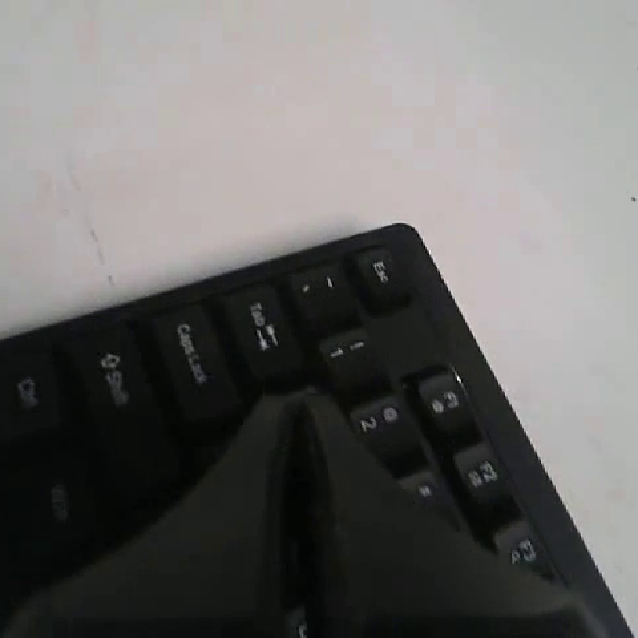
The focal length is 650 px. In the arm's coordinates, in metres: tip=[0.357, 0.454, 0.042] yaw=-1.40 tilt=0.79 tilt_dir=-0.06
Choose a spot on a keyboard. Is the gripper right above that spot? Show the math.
Keyboard: at (56, 437)
Going straight down, the gripper lands at: (238, 503)
Offset right in the picture ~ -0.045 m
Offset up in the picture ~ 0.011 m
Picture right, in the arm's axes = (cos(yaw), sin(yaw)) = (cos(-1.40), sin(-1.40)) = (0.170, -0.985)
Picture up, in the arm's axes = (-sin(yaw), cos(yaw)) = (0.985, 0.170)
Move = offset right * picture right + offset up * picture up = -0.045 * (0.170, -0.985) + 0.011 * (0.985, 0.170) = (0.003, 0.046) m
Target = tip + move = (0.357, 0.454) + (0.003, 0.046) = (0.360, 0.500) m
Distance to move = sqrt(0.003**2 + 0.046**2) = 0.046 m
Lined up (within 0.02 m)? 0.046 >= 0.02, so no
